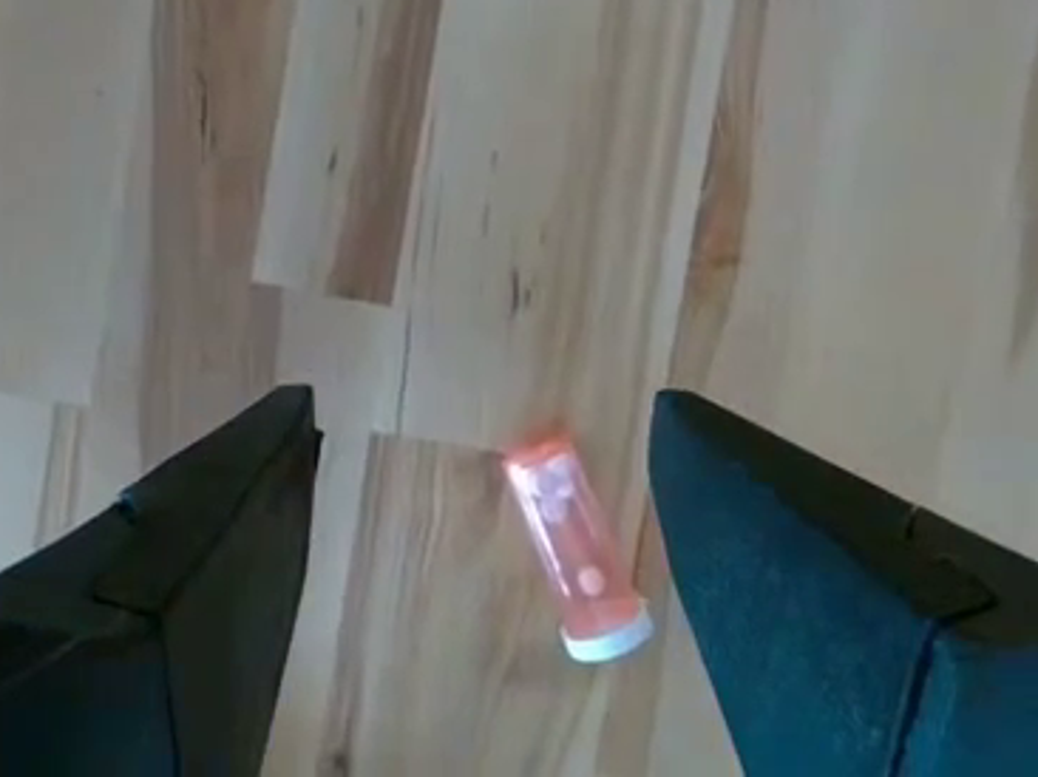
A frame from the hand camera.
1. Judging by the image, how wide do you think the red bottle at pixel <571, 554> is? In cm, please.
2.4 cm.
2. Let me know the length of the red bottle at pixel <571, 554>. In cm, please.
7.1 cm.
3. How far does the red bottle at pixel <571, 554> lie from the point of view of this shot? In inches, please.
11.3 in.
